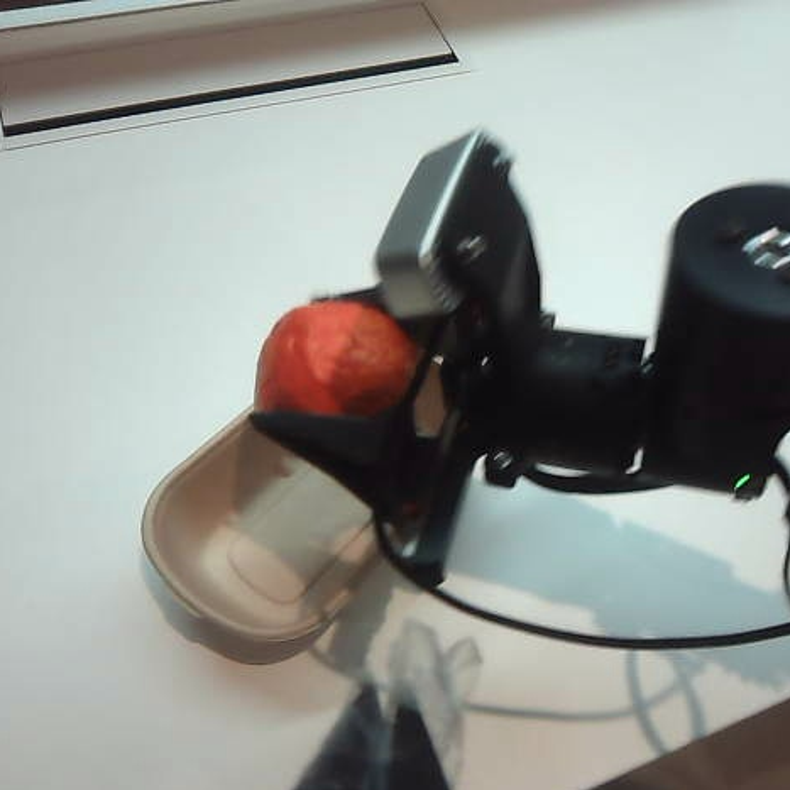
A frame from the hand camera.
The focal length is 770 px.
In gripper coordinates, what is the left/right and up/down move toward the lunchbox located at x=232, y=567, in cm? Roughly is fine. Left: 12 centimetres, then down: 20 centimetres.
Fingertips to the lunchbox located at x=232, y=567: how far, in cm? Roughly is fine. ~35 centimetres.
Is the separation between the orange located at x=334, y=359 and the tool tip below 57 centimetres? Yes.
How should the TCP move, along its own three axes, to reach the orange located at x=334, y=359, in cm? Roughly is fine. Left: 4 centimetres, then down: 6 centimetres, then forward: 22 centimetres.
